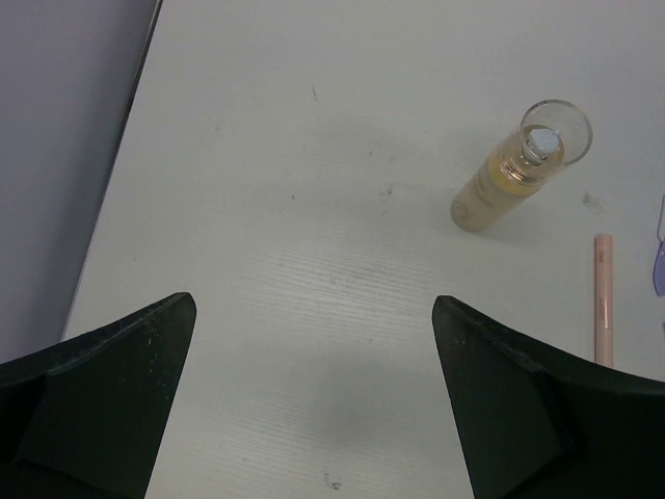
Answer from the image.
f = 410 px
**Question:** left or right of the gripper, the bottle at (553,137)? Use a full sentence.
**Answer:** Aligning the TCP with the bottle at (553,137) requires a shift to the right.

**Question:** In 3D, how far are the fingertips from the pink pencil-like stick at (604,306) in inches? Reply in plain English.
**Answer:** Straight-line range from the fingertips to the pink pencil-like stick at (604,306): 13.3 in.

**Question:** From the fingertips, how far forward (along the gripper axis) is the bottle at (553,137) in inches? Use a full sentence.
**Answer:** The forward distance from the fingertips along the tool axis to the bottle at (553,137) is 4.8 in.

